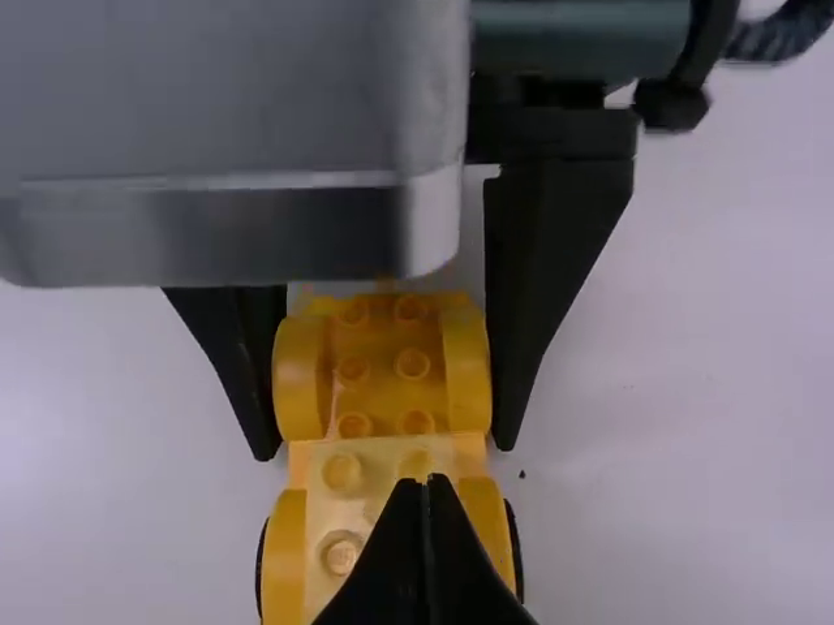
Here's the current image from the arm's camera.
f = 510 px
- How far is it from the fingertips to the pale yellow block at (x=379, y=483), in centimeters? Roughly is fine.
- About 3 centimeters.
